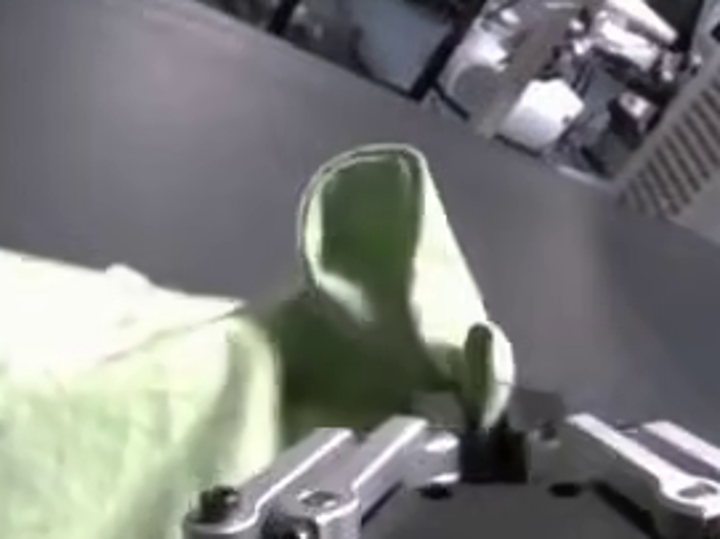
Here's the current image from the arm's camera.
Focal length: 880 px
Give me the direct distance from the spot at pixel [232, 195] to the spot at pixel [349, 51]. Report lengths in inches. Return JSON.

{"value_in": 103.6}

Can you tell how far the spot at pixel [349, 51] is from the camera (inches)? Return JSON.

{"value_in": 117.9}

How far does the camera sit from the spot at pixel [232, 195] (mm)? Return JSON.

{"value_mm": 461}

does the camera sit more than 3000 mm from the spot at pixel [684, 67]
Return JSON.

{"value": false}

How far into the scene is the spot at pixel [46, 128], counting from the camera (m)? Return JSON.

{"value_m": 0.422}

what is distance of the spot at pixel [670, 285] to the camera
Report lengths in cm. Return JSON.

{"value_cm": 69.1}

